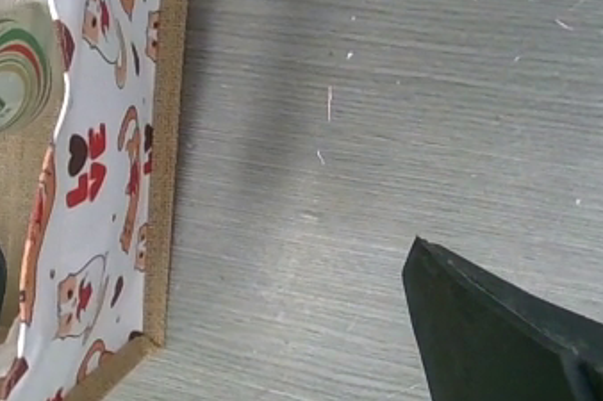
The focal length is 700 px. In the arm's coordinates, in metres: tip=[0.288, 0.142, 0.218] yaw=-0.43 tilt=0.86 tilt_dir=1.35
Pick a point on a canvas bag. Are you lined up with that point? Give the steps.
Canvas bag: at (75, 200)
Going straight down, the gripper lands at: (301, 192)
Gap right in the image ≈ -0.067 m
Gap up in the image ≈ 0.004 m
Image right, in the arm's axes = (cos(yaw), sin(yaw)) = (cos(-0.43), sin(-0.43)) = (0.909, -0.417)
Image up, in the arm's axes = (-sin(yaw), cos(yaw)) = (0.417, 0.909)
Move = gap right * image right + gap up * image up = -0.067 * (0.909, -0.417) + 0.004 * (0.417, 0.909) = (-0.059, 0.032) m
Target = tip + move = (0.288, 0.142) + (-0.059, 0.032) = (0.229, 0.174) m
Distance to move = sqrt((-0.059)^2 + 0.032^2) = 0.067 m
Lined up (within 0.02 m)? 0.067 >= 0.02, so no
